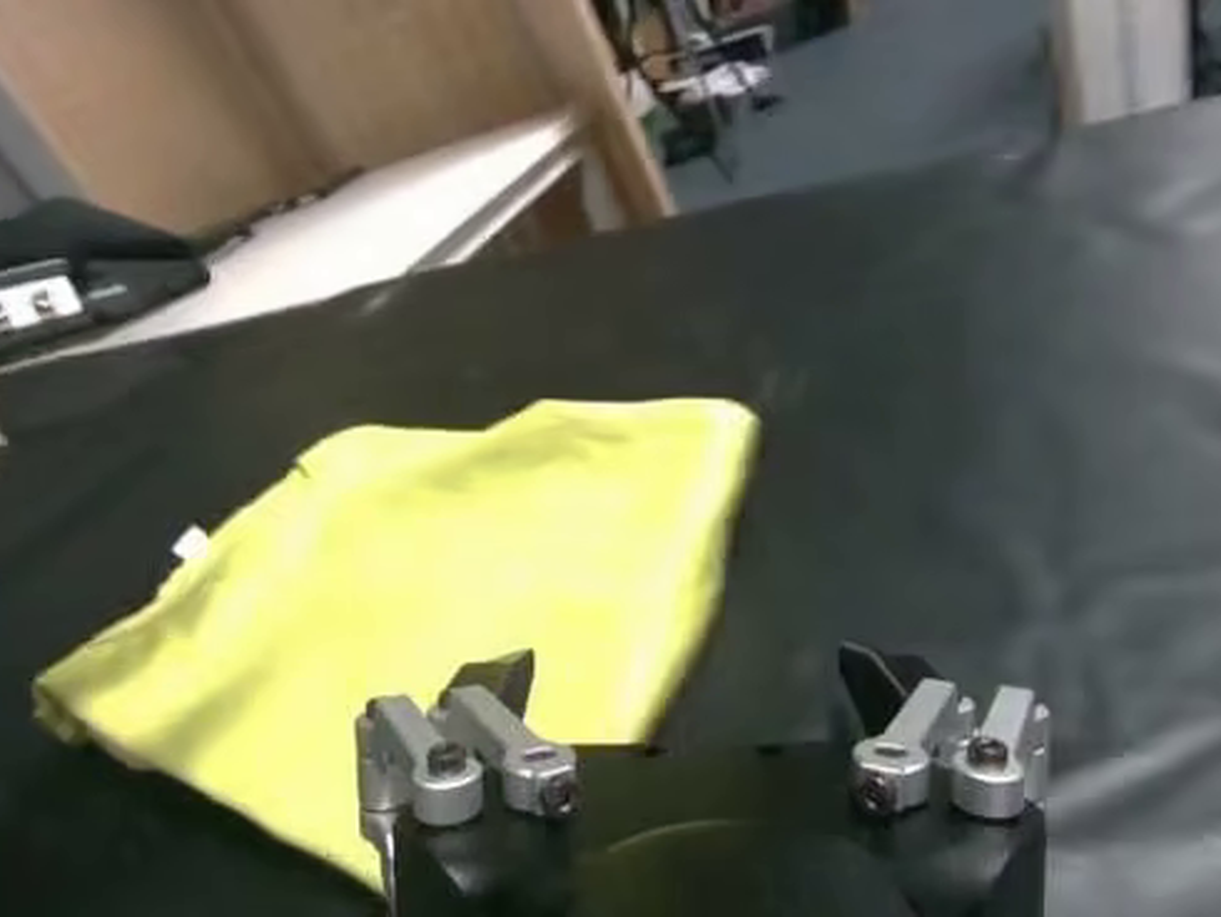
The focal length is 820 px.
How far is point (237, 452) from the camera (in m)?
0.600
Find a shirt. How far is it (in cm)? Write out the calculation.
Pixel: (474, 561)
Opposite edges: (129, 763), (753, 457)
Size in pixels = √((753 - 129)² + (763 - 457)²) = 695 px
Physical size ≈ 26.9 cm
Distance from the camera = focal length × physical size / size in pixels = 820 × 26.9 / 695 = 31.7 cm
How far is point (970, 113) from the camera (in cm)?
282.9
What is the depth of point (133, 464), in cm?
67.1
